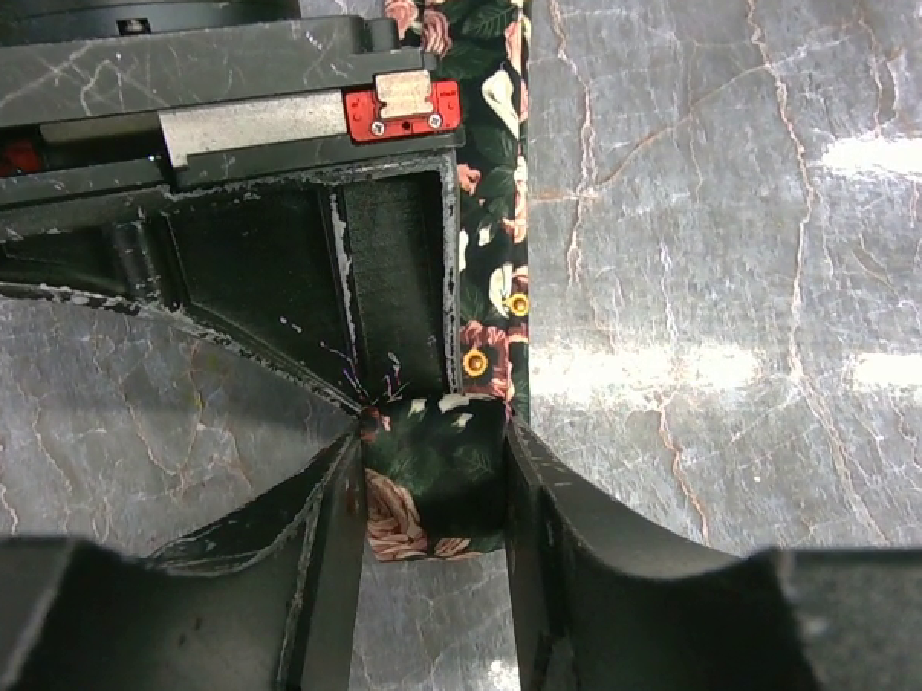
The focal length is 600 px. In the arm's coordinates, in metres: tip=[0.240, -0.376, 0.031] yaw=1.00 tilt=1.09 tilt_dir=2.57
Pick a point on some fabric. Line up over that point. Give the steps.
Fabric: at (435, 471)
Going straight down, the gripper lands at: (435, 433)
Offset right in the picture ≈ 0.000 m
Offset up in the picture ≈ -0.009 m
Picture right, in the arm's axes = (cos(yaw), sin(yaw)) = (cos(1.00), sin(1.00)) = (0.540, 0.841)
Picture up, in the arm's axes = (-sin(yaw), cos(yaw)) = (-0.841, 0.540)
Move = offset right · picture right + offset up · picture up = 0.000 · (0.540, 0.841) + (-0.009) · (-0.841, 0.540) = (0.008, -0.005) m
Goal = tip + move = (0.240, -0.376) + (0.008, -0.005) = (0.248, -0.381) m
Distance to move = √(0.008² + (-0.005)²) = 0.009 m
Lined up before moving (within 0.02 m)? 0.009 < 0.02, so yes
